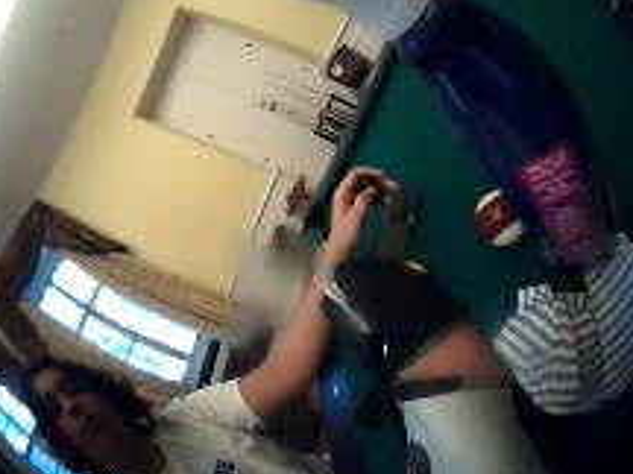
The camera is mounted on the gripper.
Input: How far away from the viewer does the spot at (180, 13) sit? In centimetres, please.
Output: Somewhere near 157.1 cm.
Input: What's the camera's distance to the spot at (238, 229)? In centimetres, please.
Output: Somewhere near 247.8 cm.
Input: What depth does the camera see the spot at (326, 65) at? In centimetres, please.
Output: Around 205.6 cm.
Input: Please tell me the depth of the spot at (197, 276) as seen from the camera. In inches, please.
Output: Roughly 93.9 in.
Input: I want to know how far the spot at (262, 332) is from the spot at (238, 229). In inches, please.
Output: About 44.8 in, straight-line.
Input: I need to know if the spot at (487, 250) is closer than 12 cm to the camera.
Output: no
